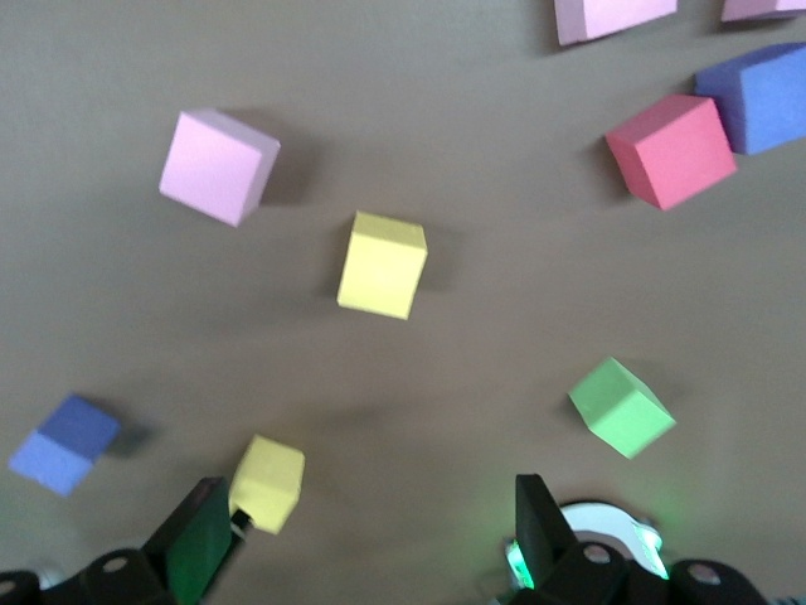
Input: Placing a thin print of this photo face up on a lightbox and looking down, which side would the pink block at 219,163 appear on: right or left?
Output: left
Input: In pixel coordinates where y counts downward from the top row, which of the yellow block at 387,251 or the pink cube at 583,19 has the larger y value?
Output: the yellow block
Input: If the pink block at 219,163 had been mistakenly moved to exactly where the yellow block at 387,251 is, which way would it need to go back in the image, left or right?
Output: left
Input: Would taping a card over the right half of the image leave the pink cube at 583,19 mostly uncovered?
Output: no
